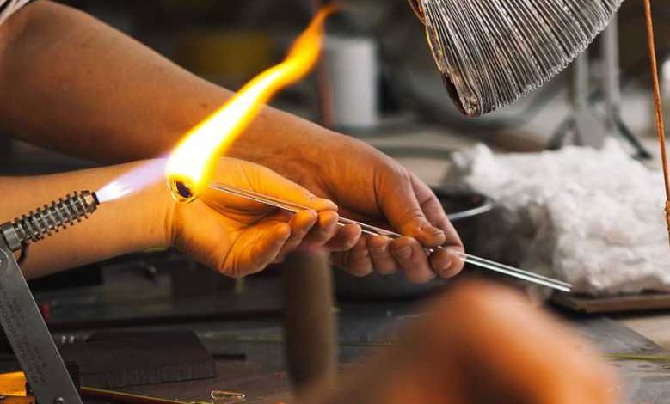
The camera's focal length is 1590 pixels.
Which is the closer of the two, the coiled wire located at column 54, row 217 or the brown cylindrical object located at column 309, row 319?
(a) the coiled wire
(b) the brown cylindrical object
Answer: (b)
Edge to edge, how wide is the brown cylindrical object located at column 309, row 319?
(a) 0.1 feet
(b) 0.3 feet
(c) 0.2 feet
Answer: (a)
Does the coiled wire located at column 54, row 217 measure wider than 0.13 feet across?
(a) Yes
(b) No
Answer: (b)
